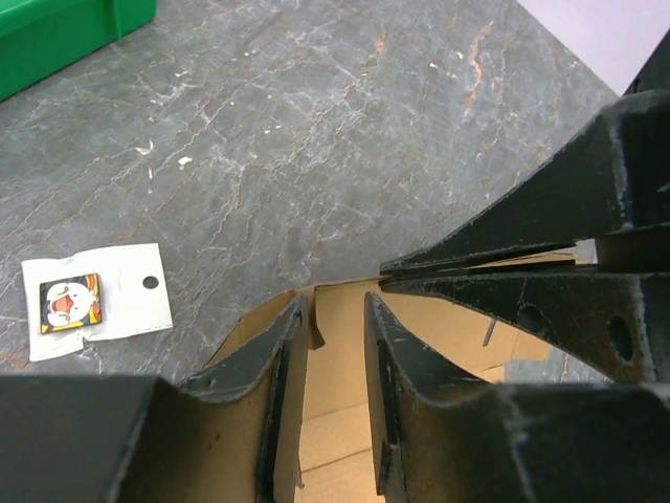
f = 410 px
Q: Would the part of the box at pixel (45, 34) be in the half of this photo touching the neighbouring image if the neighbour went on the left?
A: yes
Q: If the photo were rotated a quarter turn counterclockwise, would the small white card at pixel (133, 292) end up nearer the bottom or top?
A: bottom
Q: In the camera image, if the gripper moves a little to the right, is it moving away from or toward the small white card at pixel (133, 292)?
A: away from
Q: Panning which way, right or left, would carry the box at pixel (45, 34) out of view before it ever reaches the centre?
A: right
